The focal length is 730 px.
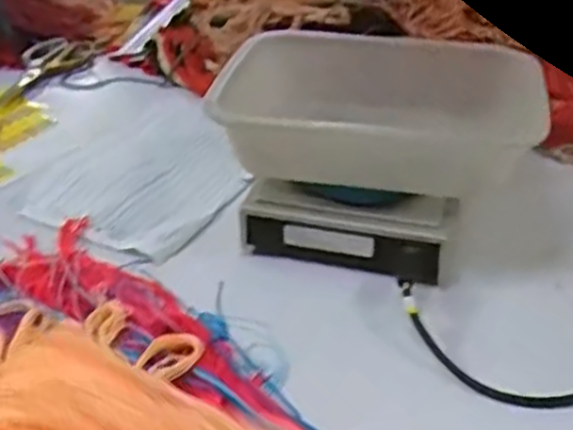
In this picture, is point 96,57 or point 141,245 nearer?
point 141,245

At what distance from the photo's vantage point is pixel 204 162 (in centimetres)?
77.8

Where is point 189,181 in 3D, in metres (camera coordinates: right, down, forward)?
(-0.099, -0.034, 0.753)

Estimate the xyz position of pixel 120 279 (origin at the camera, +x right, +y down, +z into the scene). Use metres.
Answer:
(-0.144, 0.056, 0.631)

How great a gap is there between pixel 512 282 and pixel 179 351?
297 mm

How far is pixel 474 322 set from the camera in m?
0.604

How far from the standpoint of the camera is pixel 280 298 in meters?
0.632

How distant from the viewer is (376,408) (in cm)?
62.2

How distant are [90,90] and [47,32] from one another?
0.155m

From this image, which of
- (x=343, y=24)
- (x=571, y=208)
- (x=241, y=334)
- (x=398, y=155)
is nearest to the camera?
(x=241, y=334)

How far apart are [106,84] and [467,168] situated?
0.563 m

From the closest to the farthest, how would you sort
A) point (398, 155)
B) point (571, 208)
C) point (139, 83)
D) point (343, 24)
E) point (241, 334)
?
point (241, 334) → point (398, 155) → point (571, 208) → point (343, 24) → point (139, 83)

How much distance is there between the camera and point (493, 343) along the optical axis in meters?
0.584

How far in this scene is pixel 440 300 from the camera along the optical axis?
62.0cm

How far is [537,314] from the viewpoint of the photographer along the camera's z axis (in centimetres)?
61.2

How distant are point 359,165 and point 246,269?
0.137 meters

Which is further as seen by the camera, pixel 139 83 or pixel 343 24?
pixel 139 83

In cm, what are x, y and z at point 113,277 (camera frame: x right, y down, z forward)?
(-15.0, 5.4, 63.3)

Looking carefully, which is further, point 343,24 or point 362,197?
point 343,24

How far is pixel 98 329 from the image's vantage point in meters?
0.568

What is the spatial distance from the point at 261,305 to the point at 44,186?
0.295 meters

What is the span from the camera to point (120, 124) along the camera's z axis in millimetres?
885

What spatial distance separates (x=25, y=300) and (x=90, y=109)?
39.8 cm
